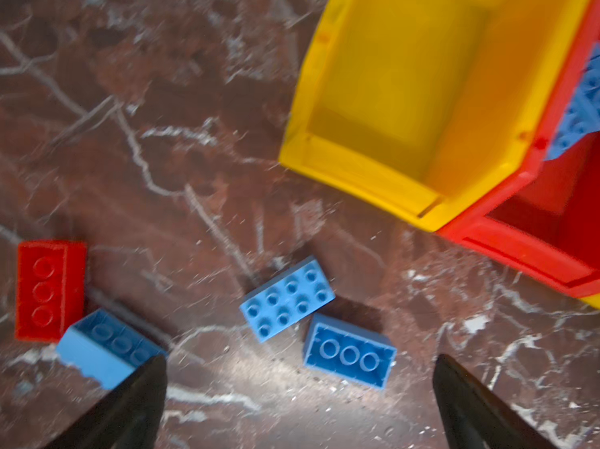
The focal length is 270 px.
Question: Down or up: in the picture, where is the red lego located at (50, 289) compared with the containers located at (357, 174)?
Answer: down

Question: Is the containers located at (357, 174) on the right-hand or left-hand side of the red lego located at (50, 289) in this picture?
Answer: right

